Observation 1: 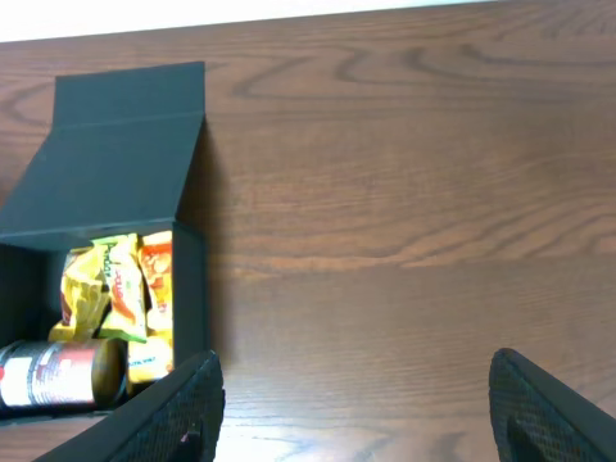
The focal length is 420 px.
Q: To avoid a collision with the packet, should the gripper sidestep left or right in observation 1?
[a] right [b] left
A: a
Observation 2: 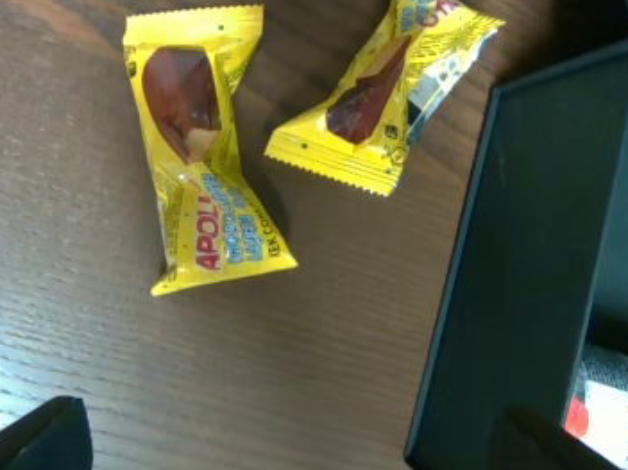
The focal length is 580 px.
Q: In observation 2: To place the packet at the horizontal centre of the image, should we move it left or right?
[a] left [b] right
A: b
